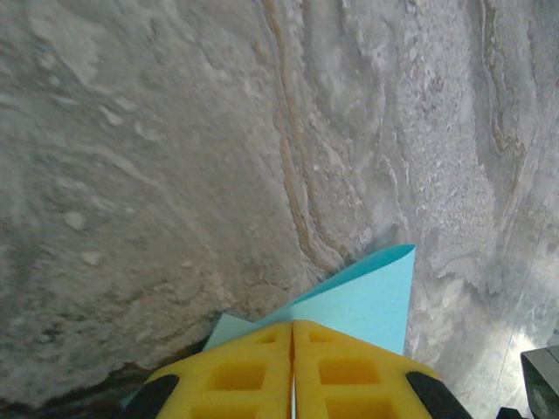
Depth comparison of the spot at column 468, row 160 and the spot at column 412, row 257: the farther is the spot at column 468, row 160.
From the lens, the spot at column 8, row 271 is about 4.9 cm away.
In this image, the depth of the spot at column 327, row 120 is roughly 8.6 cm.
From the viewpoint of this photo, the spot at column 477, row 58 is 13.5 cm away.
Between the spot at column 362, row 109 and the spot at column 68, row 68, the more distant from the lens is the spot at column 362, row 109.
